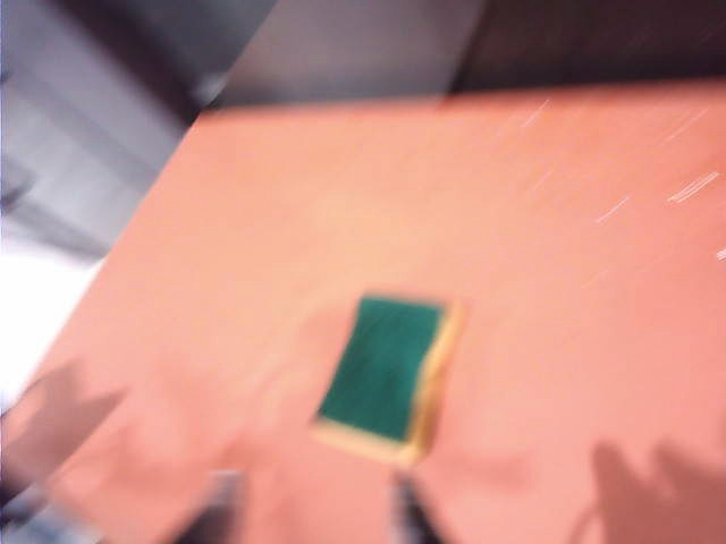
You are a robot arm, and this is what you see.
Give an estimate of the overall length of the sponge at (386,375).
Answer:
~108 millimetres.
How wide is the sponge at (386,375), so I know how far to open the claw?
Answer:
~69 millimetres.
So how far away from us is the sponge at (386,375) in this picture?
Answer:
~332 millimetres.
